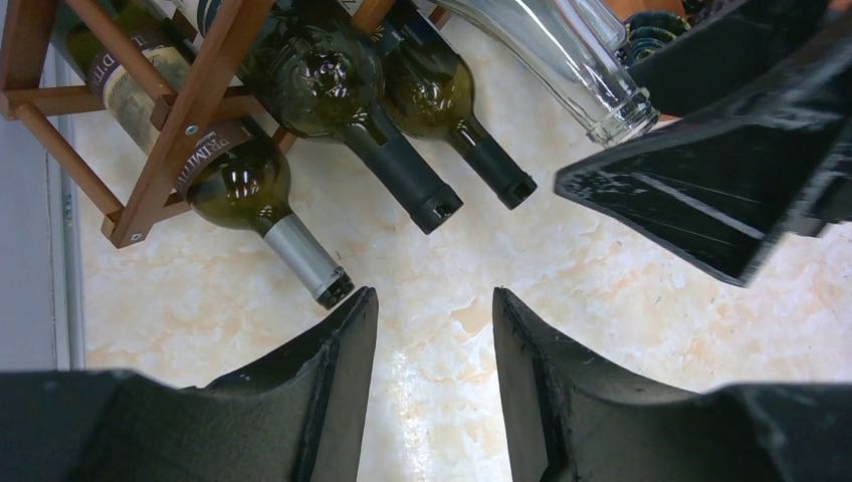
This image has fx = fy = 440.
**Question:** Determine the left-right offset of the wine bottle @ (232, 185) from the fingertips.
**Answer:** 135 mm to the left

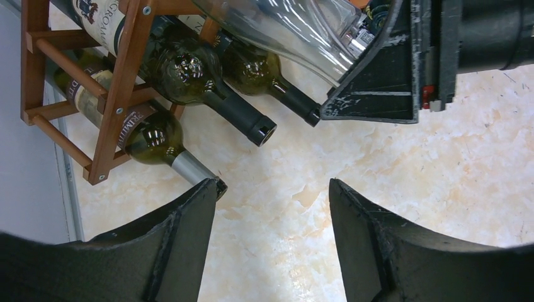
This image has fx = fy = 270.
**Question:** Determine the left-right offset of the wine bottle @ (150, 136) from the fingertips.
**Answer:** 143 mm to the left

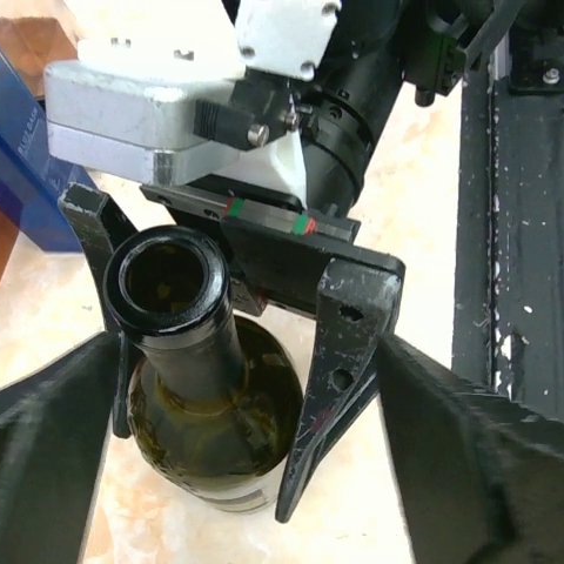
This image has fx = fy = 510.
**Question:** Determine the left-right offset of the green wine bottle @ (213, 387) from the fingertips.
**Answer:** 11 mm to the left

